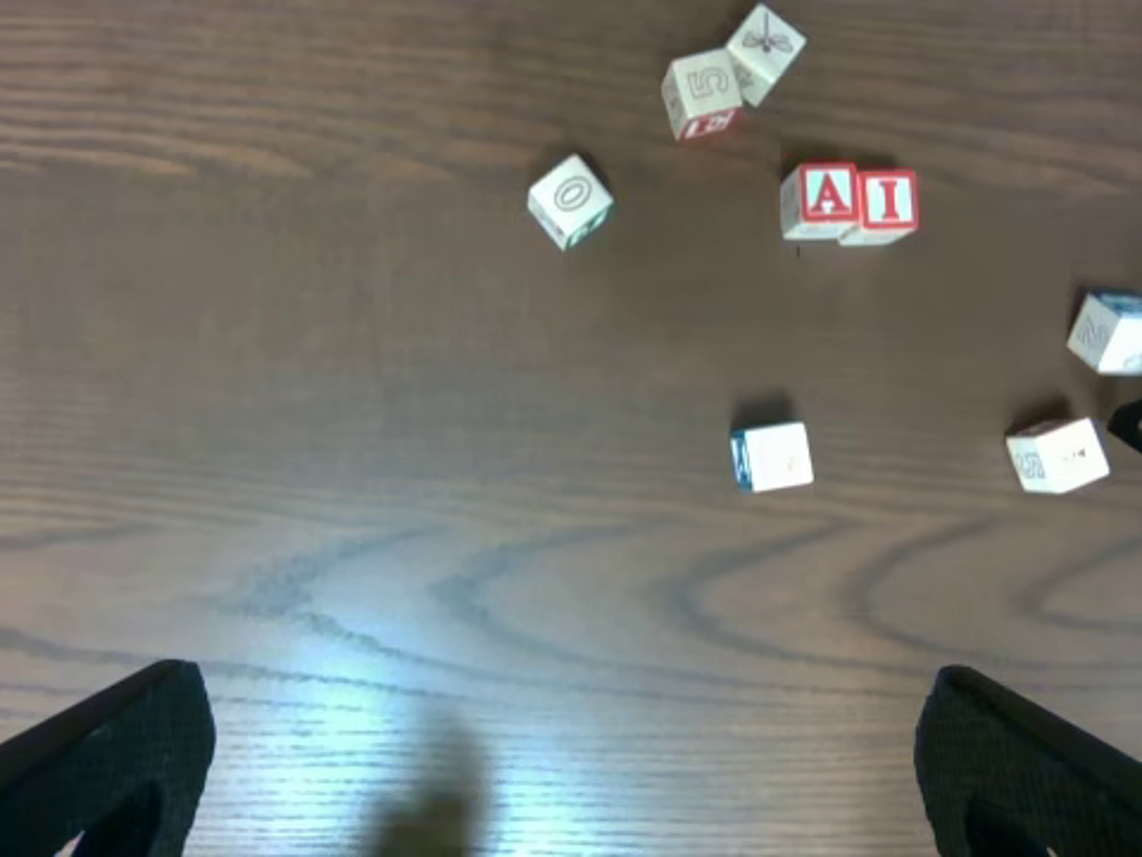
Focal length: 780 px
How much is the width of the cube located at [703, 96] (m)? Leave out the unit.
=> 0.034
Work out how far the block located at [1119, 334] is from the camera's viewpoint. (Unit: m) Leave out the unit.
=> 0.393
